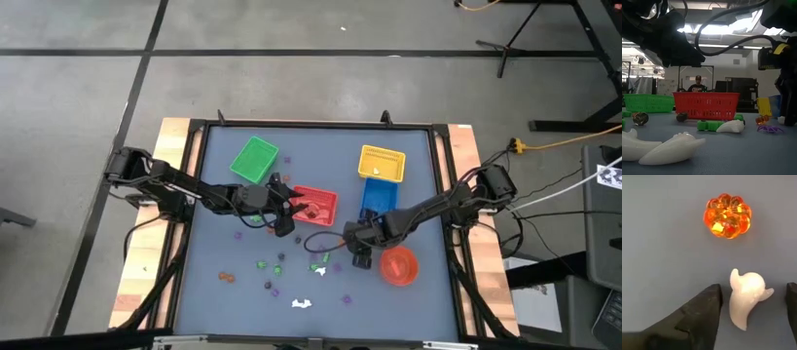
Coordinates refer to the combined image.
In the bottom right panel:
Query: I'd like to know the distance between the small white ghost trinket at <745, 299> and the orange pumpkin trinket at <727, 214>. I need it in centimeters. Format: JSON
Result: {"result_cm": 4}
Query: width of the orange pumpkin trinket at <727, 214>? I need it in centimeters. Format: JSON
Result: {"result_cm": 2}
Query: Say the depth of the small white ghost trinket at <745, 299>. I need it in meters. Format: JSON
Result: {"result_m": 0.10}
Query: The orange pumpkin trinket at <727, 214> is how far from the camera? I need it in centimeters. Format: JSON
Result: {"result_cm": 9}
